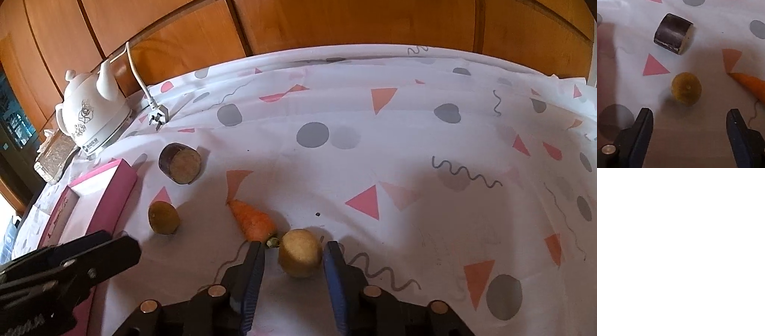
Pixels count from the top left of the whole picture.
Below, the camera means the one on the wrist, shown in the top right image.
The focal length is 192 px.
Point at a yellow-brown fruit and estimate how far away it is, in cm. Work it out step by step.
Location: (686, 88)
Edge pixels: (672, 80), (700, 96)
Size in the image = sqrt((700 - 672)^2 + (96 - 80)^2) = 32 px
True size ≈ 2.6 cm
Distance from the camera = focal length * true size / size in the image = 192 * 2.6 / 32 = 15.6 cm
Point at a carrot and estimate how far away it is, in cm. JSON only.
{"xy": [759, 88], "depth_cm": 17.9}
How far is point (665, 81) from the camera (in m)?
0.17
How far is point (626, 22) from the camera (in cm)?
20.1
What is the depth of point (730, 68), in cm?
19.8
